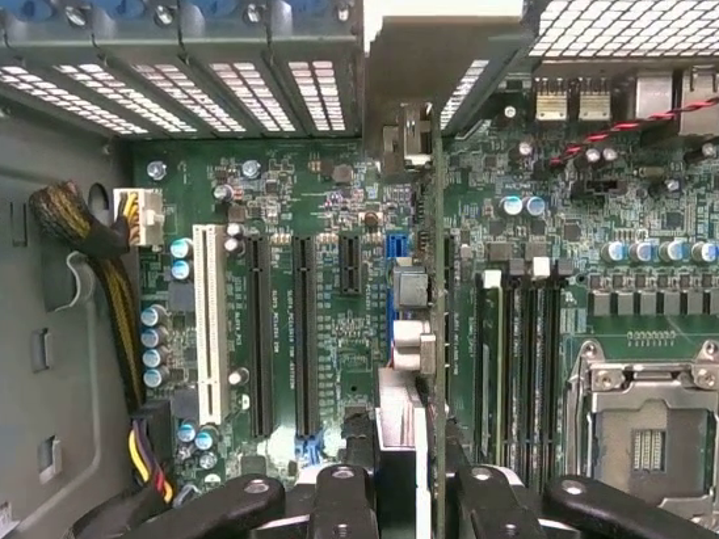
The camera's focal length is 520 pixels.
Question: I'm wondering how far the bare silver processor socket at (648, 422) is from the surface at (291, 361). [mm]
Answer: About 164 mm.

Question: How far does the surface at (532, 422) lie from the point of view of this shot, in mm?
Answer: About 229 mm.

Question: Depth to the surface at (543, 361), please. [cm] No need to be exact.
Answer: About 23 cm.

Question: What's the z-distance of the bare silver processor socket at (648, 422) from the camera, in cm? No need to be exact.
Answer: About 23 cm.

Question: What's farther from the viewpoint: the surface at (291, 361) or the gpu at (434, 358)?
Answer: The surface at (291, 361).

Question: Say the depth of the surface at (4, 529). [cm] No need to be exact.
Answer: About 15 cm.

